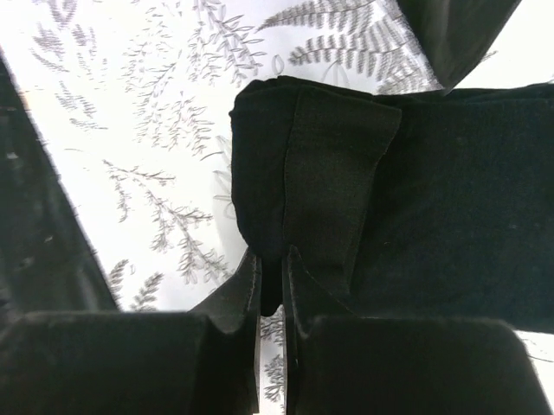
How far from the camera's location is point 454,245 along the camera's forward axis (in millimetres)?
145

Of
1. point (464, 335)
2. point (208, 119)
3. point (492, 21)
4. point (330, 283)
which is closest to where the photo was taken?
point (464, 335)

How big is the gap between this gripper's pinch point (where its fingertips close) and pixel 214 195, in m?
0.045

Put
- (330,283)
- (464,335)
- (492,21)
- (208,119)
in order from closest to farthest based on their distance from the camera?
(464,335)
(492,21)
(330,283)
(208,119)

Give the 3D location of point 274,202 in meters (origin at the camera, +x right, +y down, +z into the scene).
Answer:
(-0.001, -0.003, 0.131)

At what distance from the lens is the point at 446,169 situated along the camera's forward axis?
5.77 inches

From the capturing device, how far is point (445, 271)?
0.146m

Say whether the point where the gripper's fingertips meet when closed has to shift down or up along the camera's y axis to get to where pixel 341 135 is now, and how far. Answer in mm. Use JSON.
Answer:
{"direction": "up", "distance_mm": 48}

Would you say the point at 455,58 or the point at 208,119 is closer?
the point at 455,58

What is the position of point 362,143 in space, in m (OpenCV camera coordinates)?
(0.033, -0.026, 0.131)

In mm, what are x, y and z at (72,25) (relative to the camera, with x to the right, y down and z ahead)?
(-108, -98, 177)

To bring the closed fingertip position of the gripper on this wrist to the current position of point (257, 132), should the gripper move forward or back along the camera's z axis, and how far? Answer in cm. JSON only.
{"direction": "back", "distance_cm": 2.2}

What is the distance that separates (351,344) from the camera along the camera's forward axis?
33 millimetres

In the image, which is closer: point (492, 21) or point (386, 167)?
point (492, 21)

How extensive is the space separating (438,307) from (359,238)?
0.151 feet

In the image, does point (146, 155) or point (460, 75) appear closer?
point (460, 75)

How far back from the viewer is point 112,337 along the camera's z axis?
0.033m

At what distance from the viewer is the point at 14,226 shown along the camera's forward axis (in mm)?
184

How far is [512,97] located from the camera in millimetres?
149

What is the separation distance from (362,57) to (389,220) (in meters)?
0.078

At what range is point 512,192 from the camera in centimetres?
14.3

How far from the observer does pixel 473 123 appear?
0.147m

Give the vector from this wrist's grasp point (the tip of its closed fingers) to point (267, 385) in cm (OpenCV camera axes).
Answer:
(-0.4, 6.7, 1.9)

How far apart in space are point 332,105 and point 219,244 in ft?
0.284

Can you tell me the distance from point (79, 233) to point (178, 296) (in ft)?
0.209

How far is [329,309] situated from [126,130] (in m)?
0.145

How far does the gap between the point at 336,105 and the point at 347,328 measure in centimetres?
10.5
